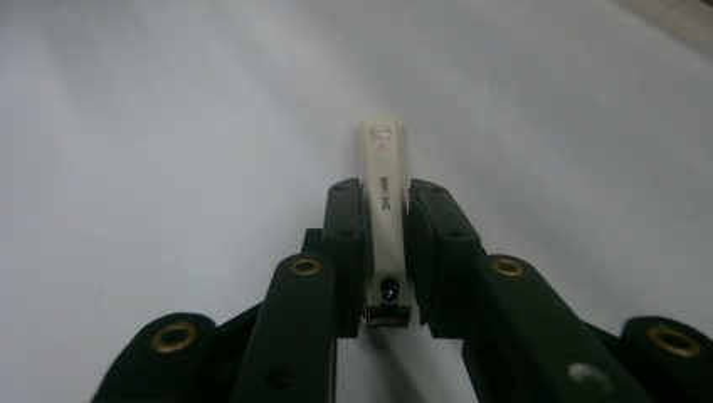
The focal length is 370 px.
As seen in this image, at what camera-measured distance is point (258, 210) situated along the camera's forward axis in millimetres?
116

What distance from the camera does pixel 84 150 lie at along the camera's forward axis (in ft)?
0.415

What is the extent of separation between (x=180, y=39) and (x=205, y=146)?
6.0cm

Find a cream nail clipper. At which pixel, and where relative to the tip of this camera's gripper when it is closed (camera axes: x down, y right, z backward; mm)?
(384, 143), offset (-23, -1, 10)

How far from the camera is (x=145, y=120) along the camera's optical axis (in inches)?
5.24

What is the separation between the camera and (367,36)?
15.5cm

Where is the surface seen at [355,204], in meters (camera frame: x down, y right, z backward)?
(0.001, 0.000, -0.087)

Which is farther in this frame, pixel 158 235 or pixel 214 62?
pixel 214 62

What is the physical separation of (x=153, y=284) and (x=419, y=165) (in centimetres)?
9.0

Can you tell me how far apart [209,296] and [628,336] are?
0.096 m

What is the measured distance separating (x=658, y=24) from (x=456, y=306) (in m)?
0.170

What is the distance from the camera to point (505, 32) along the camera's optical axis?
0.156 m

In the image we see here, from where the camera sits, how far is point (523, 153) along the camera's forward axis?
12.6 centimetres

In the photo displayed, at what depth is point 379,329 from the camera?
0.092 meters

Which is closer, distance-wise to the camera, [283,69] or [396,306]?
[396,306]

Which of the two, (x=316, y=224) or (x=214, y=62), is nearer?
(x=316, y=224)

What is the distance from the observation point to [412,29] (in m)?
0.157

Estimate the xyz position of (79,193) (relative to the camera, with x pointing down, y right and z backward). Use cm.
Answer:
(-0.2, -9.0, -11.8)
